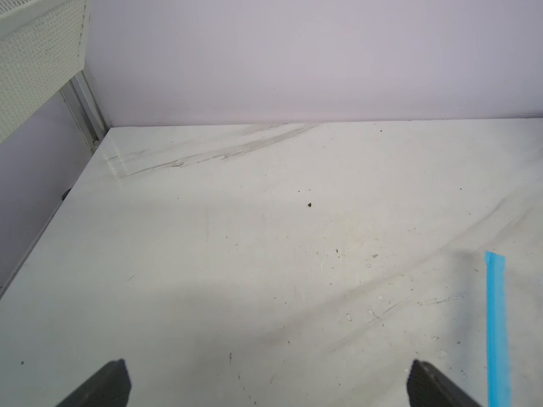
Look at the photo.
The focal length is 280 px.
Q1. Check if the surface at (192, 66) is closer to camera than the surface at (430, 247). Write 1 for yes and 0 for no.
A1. 0

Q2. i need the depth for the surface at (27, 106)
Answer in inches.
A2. The surface at (27, 106) lies at roughly 6.8 inches from the camera.

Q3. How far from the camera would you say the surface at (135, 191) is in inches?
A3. The depth of the surface at (135, 191) is 13.1 inches.

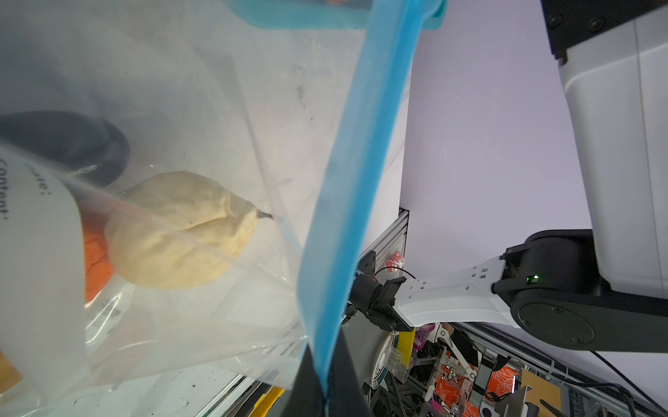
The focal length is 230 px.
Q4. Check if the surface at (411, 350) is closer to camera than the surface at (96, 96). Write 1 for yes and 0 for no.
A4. 0

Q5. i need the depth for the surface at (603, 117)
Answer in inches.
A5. The surface at (603, 117) lies at roughly 5.5 inches from the camera.

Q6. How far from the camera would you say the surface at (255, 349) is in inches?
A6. The depth of the surface at (255, 349) is 13.3 inches.

